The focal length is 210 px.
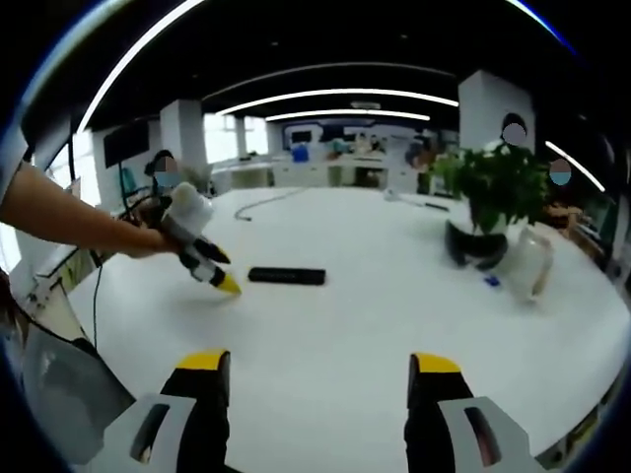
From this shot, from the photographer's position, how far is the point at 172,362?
0.713ft

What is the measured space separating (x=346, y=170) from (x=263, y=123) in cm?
314.4

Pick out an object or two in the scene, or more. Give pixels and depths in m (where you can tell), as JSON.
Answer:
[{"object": "remote control", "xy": [286, 276], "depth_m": 0.383}, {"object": "potted plant", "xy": [493, 192]}]

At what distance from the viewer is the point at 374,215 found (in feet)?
2.284

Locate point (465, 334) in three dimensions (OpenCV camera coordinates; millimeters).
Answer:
(227, 125, 243)

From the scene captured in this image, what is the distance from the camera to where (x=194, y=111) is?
2.696m

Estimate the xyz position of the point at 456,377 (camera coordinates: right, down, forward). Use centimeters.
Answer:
(6.6, 5.9, 6.9)

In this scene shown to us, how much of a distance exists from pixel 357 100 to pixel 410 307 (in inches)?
201.45

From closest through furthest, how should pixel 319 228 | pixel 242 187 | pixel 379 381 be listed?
pixel 379 381 → pixel 319 228 → pixel 242 187

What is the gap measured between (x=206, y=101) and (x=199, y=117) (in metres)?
0.590

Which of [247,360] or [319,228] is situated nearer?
[247,360]

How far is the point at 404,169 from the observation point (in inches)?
88.12

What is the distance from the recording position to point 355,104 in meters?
3.909

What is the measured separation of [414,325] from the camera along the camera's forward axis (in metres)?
0.277

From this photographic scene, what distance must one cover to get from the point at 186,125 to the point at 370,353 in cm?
410.0

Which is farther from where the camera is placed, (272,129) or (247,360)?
(272,129)

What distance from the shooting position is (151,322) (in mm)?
277

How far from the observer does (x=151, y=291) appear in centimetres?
35.7
